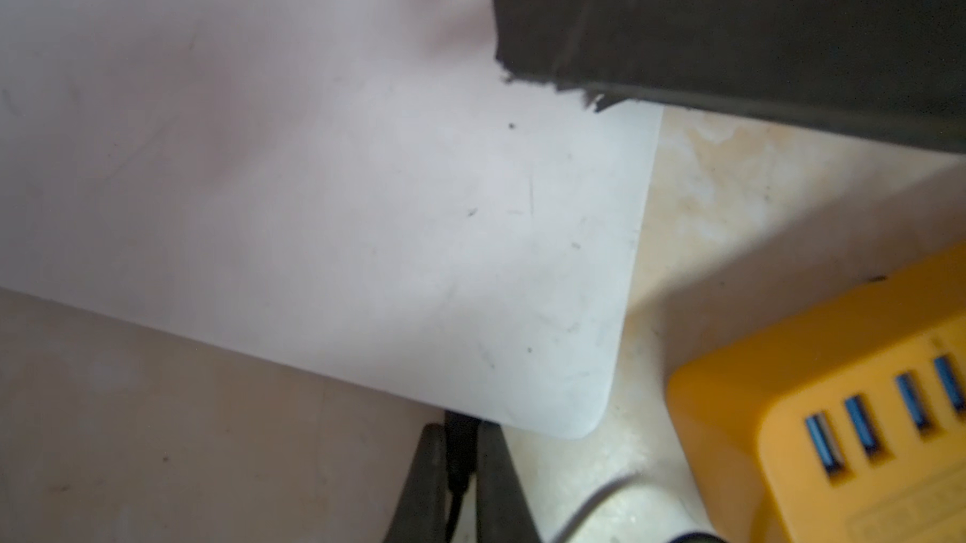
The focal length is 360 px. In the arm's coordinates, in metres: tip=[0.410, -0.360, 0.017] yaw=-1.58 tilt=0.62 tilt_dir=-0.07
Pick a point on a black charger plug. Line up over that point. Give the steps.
Black charger plug: pixel (460, 448)
Going straight down, the gripper lands at: (458, 441)
Offset right in the picture ≈ 0.000 m
Offset up in the picture ≈ -0.001 m
Picture right, in the arm's axes = (cos(yaw), sin(yaw)) = (cos(-1.58), sin(-1.58)) = (-0.009, -1.000)
Picture up, in the arm's axes = (-sin(yaw), cos(yaw)) = (1.000, -0.009)
Move = offset right × picture right + offset up × picture up = 0.000 × (-0.009, -1.000) + (-0.001) × (1.000, -0.009) = (-0.001, 0.000) m
Goal = tip + move = (0.410, -0.360) + (-0.001, 0.000) = (0.409, -0.360) m
Length of the move = √((-0.001)² + 0.000²) = 0.001 m
Already lined up (within 0.02 m)? 0.001 < 0.02, so yes
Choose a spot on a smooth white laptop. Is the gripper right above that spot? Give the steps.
Smooth white laptop: pixel (328, 198)
Going straight down, the gripper lands at: (458, 441)
Offset right in the picture ≈ -0.034 m
Offset up in the picture ≈ 0.059 m
Picture right, in the arm's axes = (cos(yaw), sin(yaw)) = (cos(-1.58), sin(-1.58)) = (-0.009, -1.000)
Picture up, in the arm's axes = (-sin(yaw), cos(yaw)) = (1.000, -0.009)
Move = offset right × picture right + offset up × picture up = -0.034 × (-0.009, -1.000) + 0.059 × (1.000, -0.009) = (0.059, 0.033) m
Goal = tip + move = (0.410, -0.360) + (0.059, 0.033) = (0.469, -0.327) m
Length of the move = √(0.059² + 0.033²) = 0.068 m
Lined up (within 0.02 m)? 0.068 ≥ 0.02, so no
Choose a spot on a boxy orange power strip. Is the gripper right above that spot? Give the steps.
Boxy orange power strip: pixel (828, 421)
Going straight down, the gripper lands at: (458, 441)
Offset right in the picture ≈ 0.076 m
Offset up in the picture ≈ 0.012 m
Picture right, in the arm's axes = (cos(yaw), sin(yaw)) = (cos(-1.58), sin(-1.58)) = (-0.009, -1.000)
Picture up, in the arm's axes = (-sin(yaw), cos(yaw)) = (1.000, -0.009)
Move = offset right × picture right + offset up × picture up = 0.076 × (-0.009, -1.000) + 0.012 × (1.000, -0.009) = (0.011, -0.076) m
Goal = tip + move = (0.410, -0.360) + (0.011, -0.076) = (0.421, -0.436) m
Length of the move = √(0.011² + (-0.076)²) = 0.077 m
Lined up (within 0.02 m)? 0.077 ≥ 0.02, so no
